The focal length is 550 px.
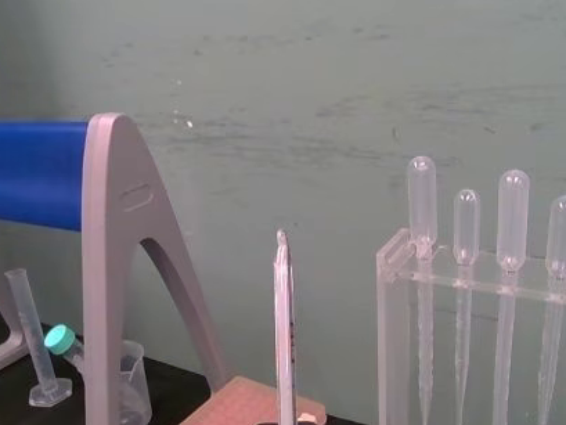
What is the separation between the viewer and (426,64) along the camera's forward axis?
0.590 m

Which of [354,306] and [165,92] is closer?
[354,306]

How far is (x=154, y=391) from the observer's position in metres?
0.515

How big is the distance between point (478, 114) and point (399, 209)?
5.57 inches

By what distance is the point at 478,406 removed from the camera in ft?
2.108

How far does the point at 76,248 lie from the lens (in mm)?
1009

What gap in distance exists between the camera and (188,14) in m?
0.724

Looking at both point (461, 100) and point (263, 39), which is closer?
point (461, 100)

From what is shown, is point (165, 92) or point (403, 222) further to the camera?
point (165, 92)

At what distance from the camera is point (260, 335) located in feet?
2.767

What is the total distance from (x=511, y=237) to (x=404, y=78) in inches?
13.89

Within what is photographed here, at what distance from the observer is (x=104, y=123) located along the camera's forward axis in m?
0.321

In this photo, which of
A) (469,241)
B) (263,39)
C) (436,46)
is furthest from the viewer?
(263,39)

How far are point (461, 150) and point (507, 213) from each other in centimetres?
32.9

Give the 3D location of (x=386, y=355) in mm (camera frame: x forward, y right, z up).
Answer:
(326, 62, -86)

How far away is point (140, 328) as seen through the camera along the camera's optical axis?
98.9 centimetres

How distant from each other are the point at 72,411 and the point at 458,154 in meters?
0.473

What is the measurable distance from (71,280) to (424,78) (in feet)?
2.564

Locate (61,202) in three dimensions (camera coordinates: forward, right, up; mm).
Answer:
(344, -143, 6)

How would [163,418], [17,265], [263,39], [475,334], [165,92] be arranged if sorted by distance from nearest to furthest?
[163,418], [475,334], [263,39], [165,92], [17,265]

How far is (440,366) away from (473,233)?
397 millimetres

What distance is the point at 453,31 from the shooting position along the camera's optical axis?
0.567 metres

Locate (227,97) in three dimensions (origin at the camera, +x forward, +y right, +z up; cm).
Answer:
(73.6, -7.5, 15.3)
